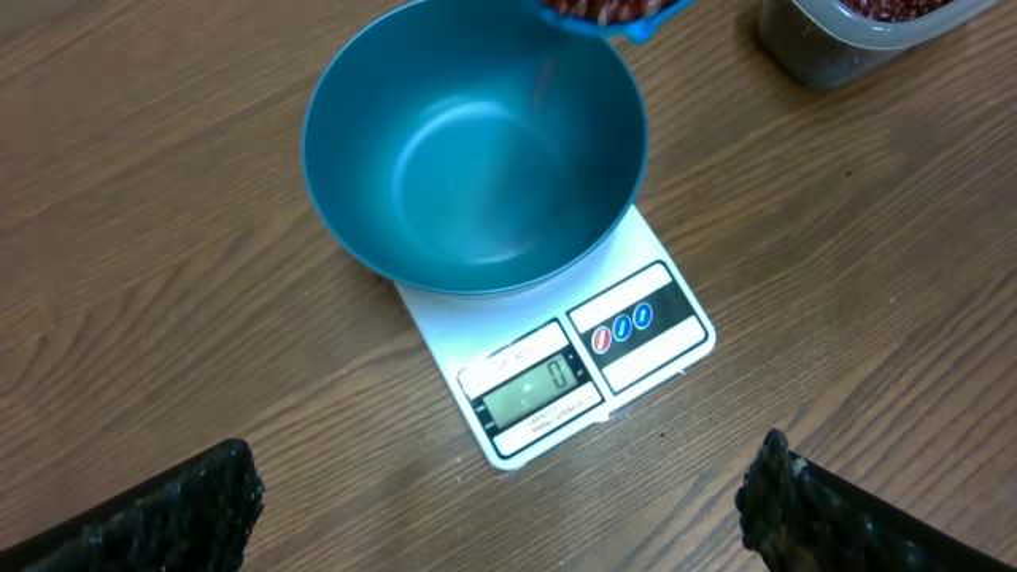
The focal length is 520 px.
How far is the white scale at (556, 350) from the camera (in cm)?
30.8
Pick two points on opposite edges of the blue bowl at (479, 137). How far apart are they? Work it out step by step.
Physical span ≈ 16.6 cm
Opposite edges: (302, 146), (647, 146)
Apparent span = 647 − 302 = 345 px
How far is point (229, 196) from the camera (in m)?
0.356
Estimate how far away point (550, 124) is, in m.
0.311
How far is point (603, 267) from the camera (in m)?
0.310
